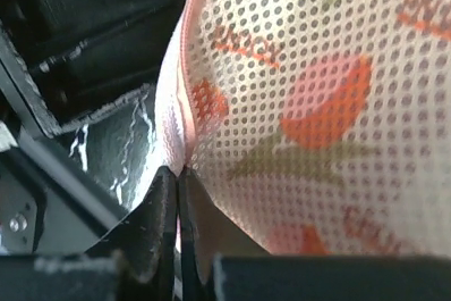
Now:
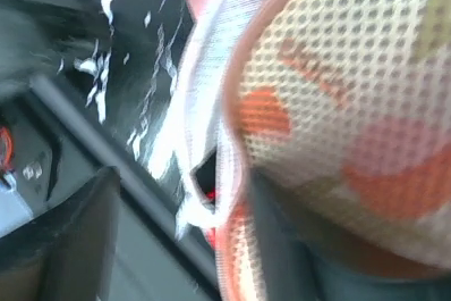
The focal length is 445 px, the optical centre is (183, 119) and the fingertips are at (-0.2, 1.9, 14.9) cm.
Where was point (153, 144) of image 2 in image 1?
[135, 189]
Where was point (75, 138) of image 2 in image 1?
[59, 188]
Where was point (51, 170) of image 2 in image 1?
[36, 222]
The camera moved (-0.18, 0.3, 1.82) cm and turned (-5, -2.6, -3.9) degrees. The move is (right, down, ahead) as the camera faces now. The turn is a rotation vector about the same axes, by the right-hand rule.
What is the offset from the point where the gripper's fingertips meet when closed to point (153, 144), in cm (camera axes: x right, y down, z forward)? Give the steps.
In image 1: (135, 189)
Lens distortion: small
With the camera's turn undone = (135, 189) rotated by (5, 2.6, 3.9) degrees = (152, 147)
Parallax in y = 147 - 144 = 3 px, too small to triangulate
Depth by eye: about 24.6 cm
Right of the camera = (x - centre x) * depth / focal length = (153 - 183) * 24.6 / 445 = -1.7 cm
Down from the camera = (y - centre y) * depth / focal length = (144 - 119) * 24.6 / 445 = 1.4 cm
Offset = (right, down, depth) - fingertips = (-1.7, 1.4, 24.6) - (-0.2, 1.9, 14.9) = (-1.5, -0.5, 9.7) cm
Would closing now pinch that exact spot? no
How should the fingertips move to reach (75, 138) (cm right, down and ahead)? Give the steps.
In image 1: (59, 188)
Lens distortion: small
With the camera's turn undone = (59, 188) rotated by (5, 2.6, 3.9) degrees = (78, 140)
Parallax in x = 78 - 75 = 3 px, too small to triangulate
Depth by eye: about 31.3 cm
Right of the camera = (x - centre x) * depth / focal length = (75 - 183) * 31.3 / 445 = -7.6 cm
Down from the camera = (y - centre y) * depth / focal length = (138 - 119) * 31.3 / 445 = 1.3 cm
Offset = (right, down, depth) - fingertips = (-7.6, 1.3, 31.3) - (-0.2, 1.9, 14.9) = (-7.4, -0.6, 16.4) cm
Would closing now pinch that exact spot? no
